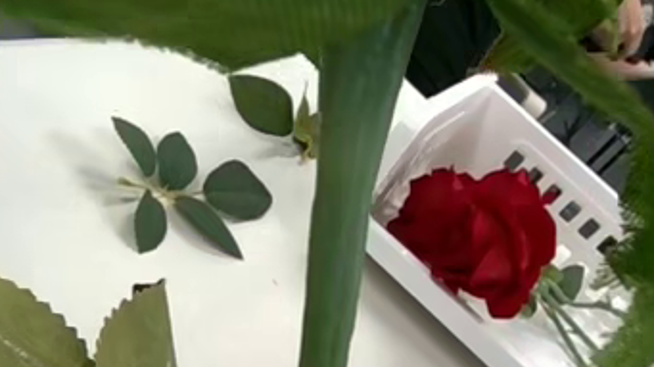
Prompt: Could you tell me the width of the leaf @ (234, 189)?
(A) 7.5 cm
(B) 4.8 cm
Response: (B)

